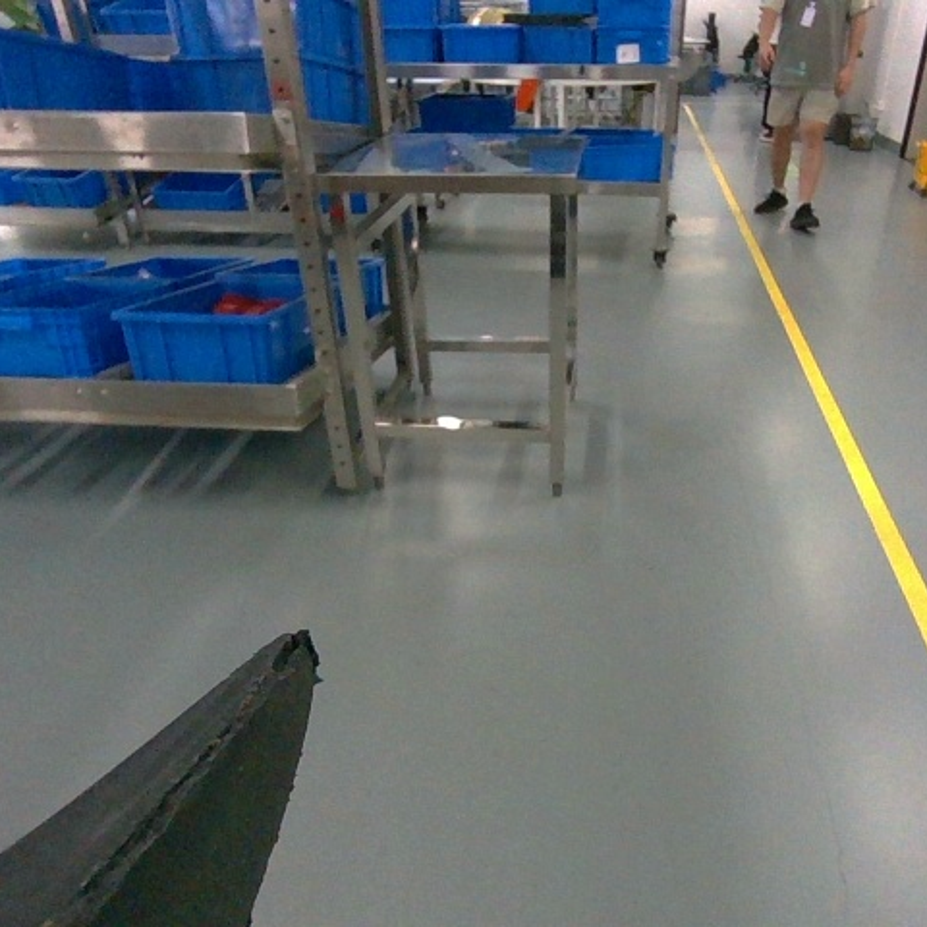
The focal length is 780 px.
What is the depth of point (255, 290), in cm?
209.5
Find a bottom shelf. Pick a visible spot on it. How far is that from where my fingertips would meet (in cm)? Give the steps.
Where the fingertips would meet: pixel (616, 656), depth ≈ 10.1 cm
Bottom shelf: pixel (114, 400), depth ≈ 173.5 cm
Forward = object depth - fingertip depth = 173.5 - 10.1 = 163.4 cm
Right of the fingertips ≈ -97.7 cm
Down from the fingertips ≈ -20.1 cm
Total distance = √(forward² + right² + down²) = √(163.4² + (-97.7)² + (-20.1)²) = 191.4 cm
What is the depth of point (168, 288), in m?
2.053
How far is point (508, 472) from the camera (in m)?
2.095
